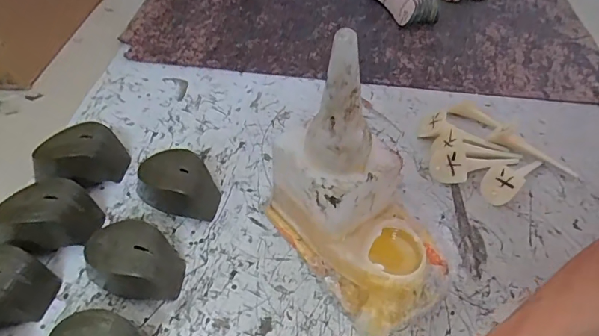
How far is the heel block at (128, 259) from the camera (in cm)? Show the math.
Endpoints: (85, 261), (184, 261)
True size ≈ 10.7 cm
Size in the image = 184 - 85 = 99 px
Focal length ≈ 430 px
Depth = focal length · true size / size in the image = 430 · 10.7 / 99 = 46.5 cm
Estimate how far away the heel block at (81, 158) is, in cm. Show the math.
Endpoints: (32, 155), (130, 156)
True size ≈ 12.8 cm
Size in the image = √((130 - 32)² + (156 - 155)²) = 98 px
Depth = focal length · true size / size in the image = 430 · 12.8 / 98 = 56.2 cm
